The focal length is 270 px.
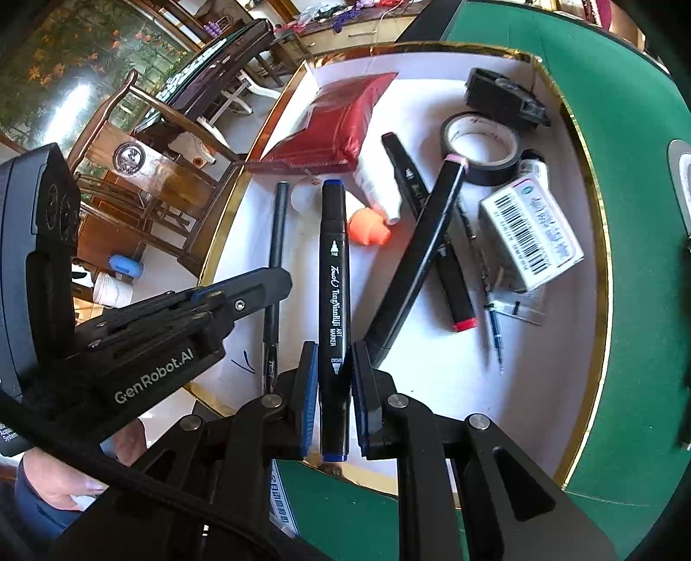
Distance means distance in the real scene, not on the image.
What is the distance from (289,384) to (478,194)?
0.502ft

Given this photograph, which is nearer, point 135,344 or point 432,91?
point 135,344

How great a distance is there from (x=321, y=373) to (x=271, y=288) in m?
0.058

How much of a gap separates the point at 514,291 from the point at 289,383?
12.1cm

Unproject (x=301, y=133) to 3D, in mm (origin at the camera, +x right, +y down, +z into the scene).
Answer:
(-23, -107, 165)

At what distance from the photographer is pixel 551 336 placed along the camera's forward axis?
10.7 centimetres

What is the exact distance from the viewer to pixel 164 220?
1269mm

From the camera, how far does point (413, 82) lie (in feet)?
0.613

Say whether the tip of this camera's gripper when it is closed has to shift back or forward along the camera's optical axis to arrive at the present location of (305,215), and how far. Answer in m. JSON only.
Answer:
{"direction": "forward", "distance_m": 0.058}

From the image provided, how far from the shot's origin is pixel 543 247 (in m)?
0.091

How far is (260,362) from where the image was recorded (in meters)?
0.182

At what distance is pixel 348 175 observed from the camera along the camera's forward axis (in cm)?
18.1

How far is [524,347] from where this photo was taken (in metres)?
0.115

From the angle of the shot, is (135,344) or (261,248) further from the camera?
(261,248)

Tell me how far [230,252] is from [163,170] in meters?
0.657

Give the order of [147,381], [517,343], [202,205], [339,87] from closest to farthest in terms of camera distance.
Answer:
[147,381] → [517,343] → [339,87] → [202,205]

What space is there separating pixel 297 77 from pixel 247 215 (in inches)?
6.25

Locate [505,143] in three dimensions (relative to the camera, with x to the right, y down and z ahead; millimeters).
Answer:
(117, -96, 134)

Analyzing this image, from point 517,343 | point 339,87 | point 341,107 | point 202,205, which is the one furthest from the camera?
point 202,205

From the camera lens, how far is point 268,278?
148mm

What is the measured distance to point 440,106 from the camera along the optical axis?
0.556ft

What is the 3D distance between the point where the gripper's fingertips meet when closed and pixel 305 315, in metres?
0.051

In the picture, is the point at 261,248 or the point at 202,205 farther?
the point at 202,205

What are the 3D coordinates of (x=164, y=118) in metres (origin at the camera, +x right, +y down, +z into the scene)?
(-0.769, -0.755, 0.849)

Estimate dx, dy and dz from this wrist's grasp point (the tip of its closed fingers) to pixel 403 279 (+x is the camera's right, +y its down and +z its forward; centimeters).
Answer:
(3.6, -3.9, 0.9)

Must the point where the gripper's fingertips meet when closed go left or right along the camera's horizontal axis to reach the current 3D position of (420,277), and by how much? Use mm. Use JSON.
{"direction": "right", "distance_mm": 45}

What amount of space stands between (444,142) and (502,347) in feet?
0.440
